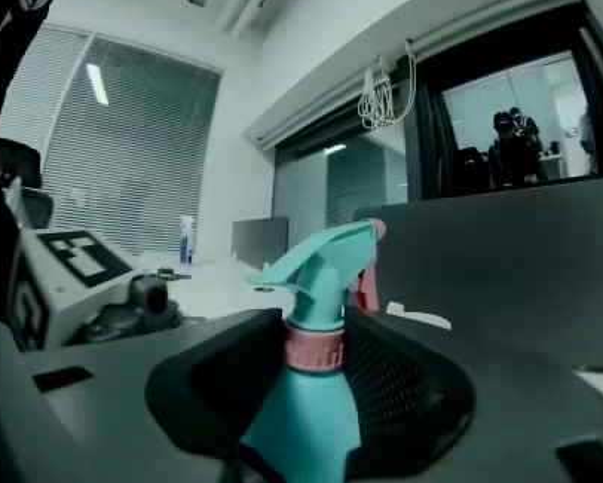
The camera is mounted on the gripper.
**depth from camera for pixel [302, 80]
(Unit: inches)**
~39.5 in

**So how far away from us is pixel [180, 43] in this picture (inches)?**
~52.9 in

**When you look at this photo, can you tell me which of the two, pixel [297, 11] or pixel [425, 97], is positioned farther away from the camera that took it?**
pixel [297, 11]

